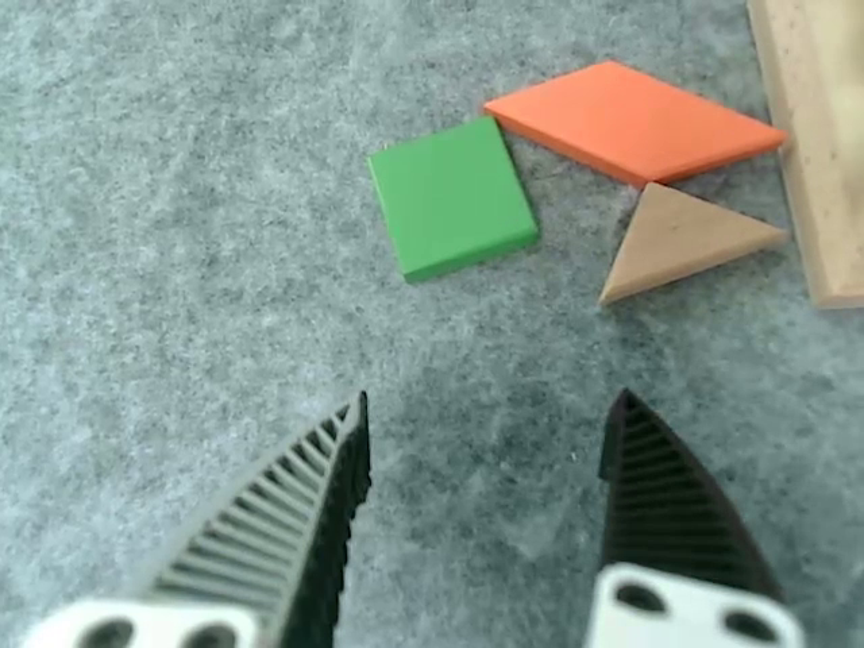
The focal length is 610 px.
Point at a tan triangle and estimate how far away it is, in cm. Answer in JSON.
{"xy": [690, 242], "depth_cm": 13.7}
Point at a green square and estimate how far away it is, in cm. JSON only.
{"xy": [451, 196], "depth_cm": 14.3}
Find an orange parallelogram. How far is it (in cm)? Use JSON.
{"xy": [635, 122], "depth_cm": 14.7}
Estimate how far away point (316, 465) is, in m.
0.10
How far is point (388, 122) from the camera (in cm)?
15.5
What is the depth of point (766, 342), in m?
0.14
